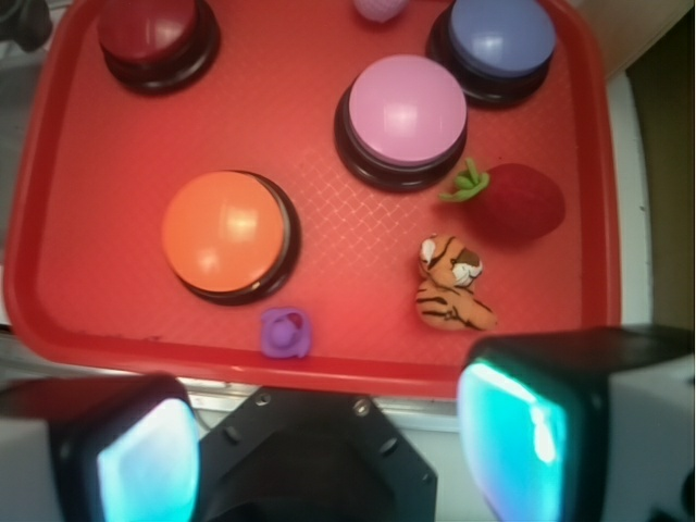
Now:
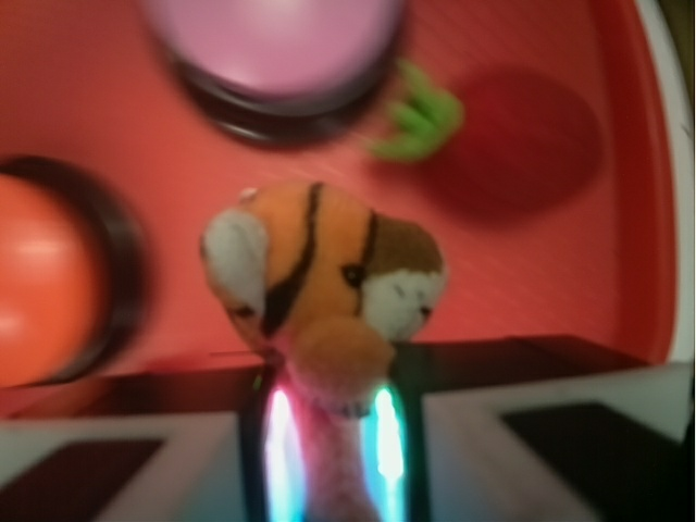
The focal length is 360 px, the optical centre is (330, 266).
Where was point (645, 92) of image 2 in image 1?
[601, 179]
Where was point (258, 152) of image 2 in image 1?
[374, 191]
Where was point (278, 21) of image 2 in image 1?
[405, 128]
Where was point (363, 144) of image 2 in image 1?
[434, 193]
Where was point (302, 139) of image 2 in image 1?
[402, 186]
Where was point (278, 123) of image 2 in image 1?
[394, 176]
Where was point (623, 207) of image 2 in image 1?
[587, 245]
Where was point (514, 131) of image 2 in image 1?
[516, 190]
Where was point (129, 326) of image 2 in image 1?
[286, 278]
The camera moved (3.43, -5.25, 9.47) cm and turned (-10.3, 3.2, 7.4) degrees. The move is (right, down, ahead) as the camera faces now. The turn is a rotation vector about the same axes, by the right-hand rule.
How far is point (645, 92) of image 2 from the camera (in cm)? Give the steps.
Match in image 1: (601, 179)
Lens distortion: too large to triangulate
Estimated depth ≈ 12.2 cm
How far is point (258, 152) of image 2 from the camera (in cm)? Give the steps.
Match in image 1: (374, 191)
Lens distortion: small
Corrected for the turn = (374, 191) rotated by (10.3, -3.2, -7.4) degrees = (341, 117)
Disparity in x = 341 - 258 = 83 px
Pixels from centre = 341 - 330 = 11 px
Depth = (focal length · move right - pixels from centre · move ahead) / disparity = (360 · 3.43 - 11 · 9.47) / 83 = (1234.8 - 104.17) / 83 = 1130.63 / 83 = 13.6 cm
